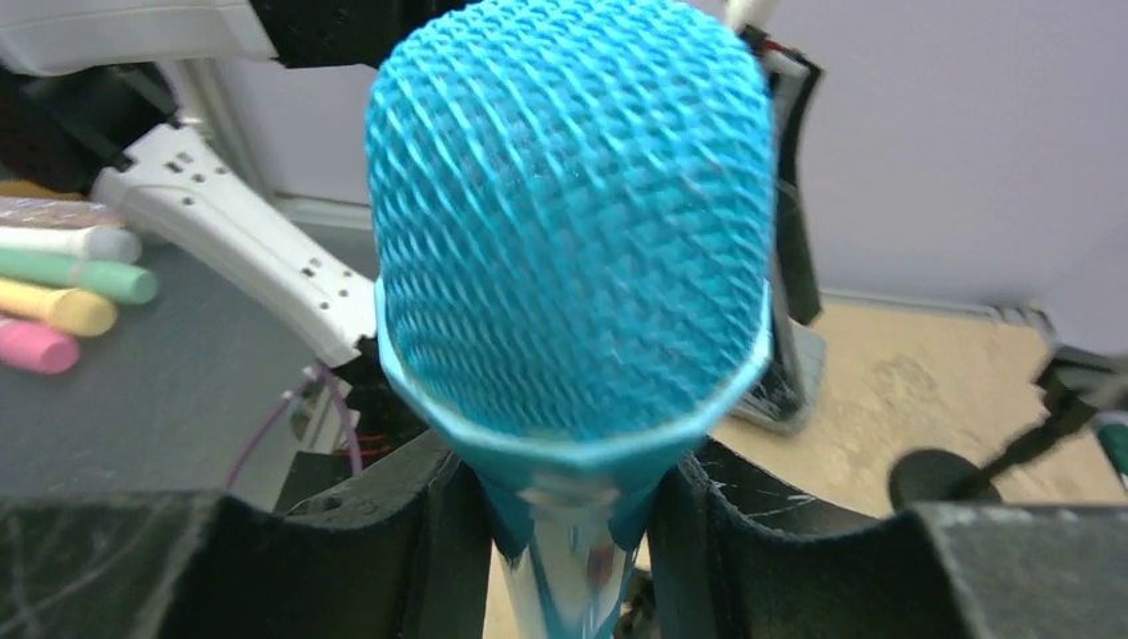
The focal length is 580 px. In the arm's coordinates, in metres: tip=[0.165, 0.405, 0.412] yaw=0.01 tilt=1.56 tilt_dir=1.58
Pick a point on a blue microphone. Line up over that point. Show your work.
Blue microphone: at (569, 147)
Where the gripper would land: below the image
Error right in the image ≈ -0.007 m
Error up in the image ≈ -0.028 m (measured in the arm's xy plane; from this camera angle, the point appears above the landing spot)
Image right, in the arm's axes = (cos(yaw), sin(yaw)) = (cos(0.01), sin(0.01)) = (1.000, 0.010)
Image up, in the arm's axes = (-sin(yaw), cos(yaw)) = (-0.010, 1.000)
Move = error right · image right + error up · image up = -0.007 · (1.000, 0.010) + (-0.028) · (-0.010, 1.000) = (-0.007, -0.028) m
New position = tip + move = (0.165, 0.405) + (-0.007, -0.028) = (0.158, 0.377) m
Distance to move = √((-0.007)² + (-0.028)²) = 0.029 m
Lined up before the move (within 0.02 m)? 0.029 ≥ 0.02, so no
